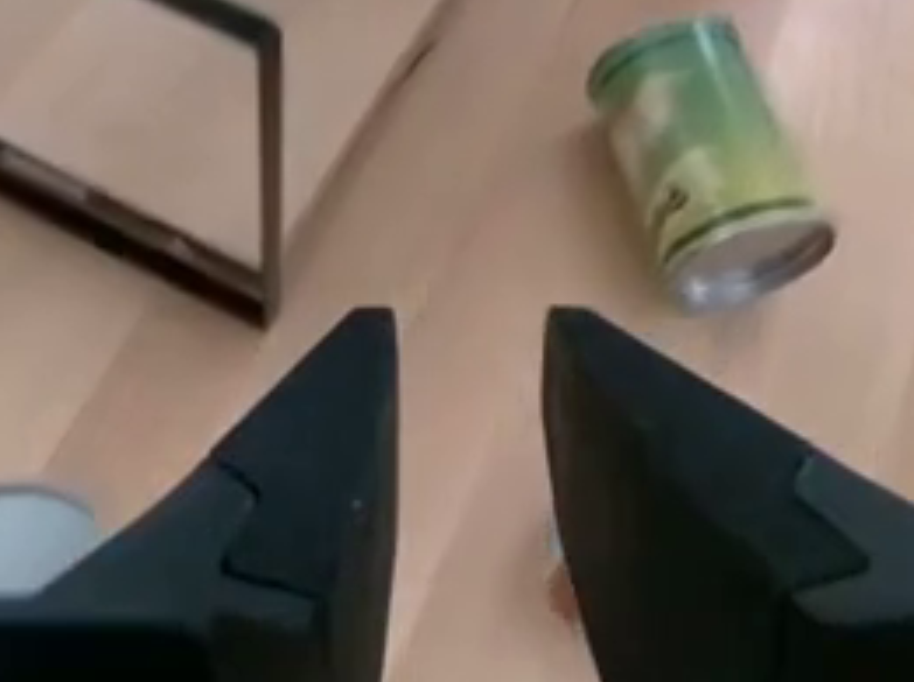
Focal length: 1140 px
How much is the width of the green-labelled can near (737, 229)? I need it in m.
0.062m
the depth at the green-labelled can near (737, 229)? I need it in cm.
40.9cm
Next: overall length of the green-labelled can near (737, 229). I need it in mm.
115mm
